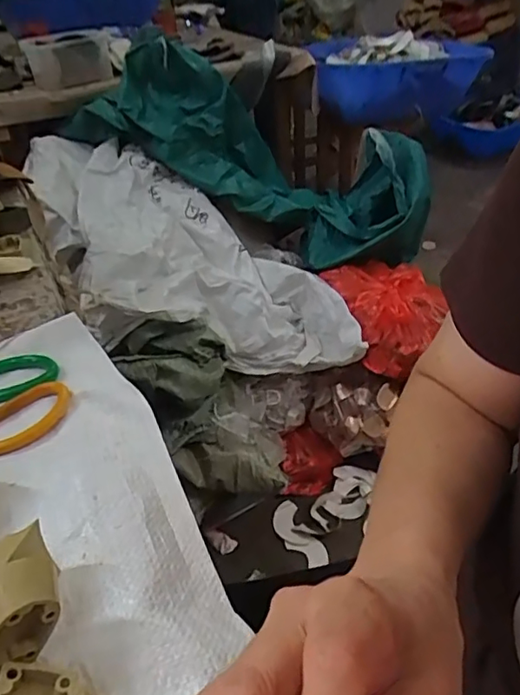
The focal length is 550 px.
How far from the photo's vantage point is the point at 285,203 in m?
1.445

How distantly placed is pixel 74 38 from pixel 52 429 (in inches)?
51.30

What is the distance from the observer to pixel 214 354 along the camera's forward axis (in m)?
1.010

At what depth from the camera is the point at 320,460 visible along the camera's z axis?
124.3 cm

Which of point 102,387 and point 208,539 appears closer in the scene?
point 102,387

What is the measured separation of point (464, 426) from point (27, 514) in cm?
28.0

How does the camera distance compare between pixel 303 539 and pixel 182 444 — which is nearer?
pixel 182 444

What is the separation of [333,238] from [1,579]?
1.214 m

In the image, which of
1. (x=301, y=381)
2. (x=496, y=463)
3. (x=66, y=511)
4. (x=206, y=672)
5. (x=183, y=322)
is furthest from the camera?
(x=301, y=381)

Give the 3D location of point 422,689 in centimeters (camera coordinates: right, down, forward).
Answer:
(5.3, 11.1, 17.8)

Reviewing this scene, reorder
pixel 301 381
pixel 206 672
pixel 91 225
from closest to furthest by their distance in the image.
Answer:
pixel 206 672, pixel 91 225, pixel 301 381

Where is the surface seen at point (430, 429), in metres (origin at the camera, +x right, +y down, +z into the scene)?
(0.101, 0.049, 0.329)

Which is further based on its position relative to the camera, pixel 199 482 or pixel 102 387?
pixel 199 482

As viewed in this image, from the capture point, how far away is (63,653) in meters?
0.284

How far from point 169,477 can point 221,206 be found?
104.2cm

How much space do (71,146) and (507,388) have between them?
3.970ft

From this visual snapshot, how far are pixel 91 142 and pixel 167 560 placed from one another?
46.96 inches

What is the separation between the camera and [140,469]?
39.4 cm

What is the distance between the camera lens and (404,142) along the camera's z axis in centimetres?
138.6

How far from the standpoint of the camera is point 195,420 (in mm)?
1014

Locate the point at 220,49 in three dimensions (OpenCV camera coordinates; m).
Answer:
(-0.112, -0.854, 1.605)

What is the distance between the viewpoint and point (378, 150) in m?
1.408

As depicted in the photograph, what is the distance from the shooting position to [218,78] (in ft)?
4.550
